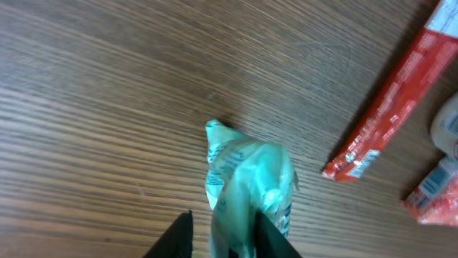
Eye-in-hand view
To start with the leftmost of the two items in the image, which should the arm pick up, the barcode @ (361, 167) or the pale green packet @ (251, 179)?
the pale green packet
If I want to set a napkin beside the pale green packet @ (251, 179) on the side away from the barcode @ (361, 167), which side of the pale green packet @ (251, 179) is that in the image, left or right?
left
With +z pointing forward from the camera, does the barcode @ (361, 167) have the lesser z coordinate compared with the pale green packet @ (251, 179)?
no
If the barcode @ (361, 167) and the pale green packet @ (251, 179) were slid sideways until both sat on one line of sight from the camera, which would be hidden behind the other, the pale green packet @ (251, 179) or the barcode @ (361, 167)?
the barcode
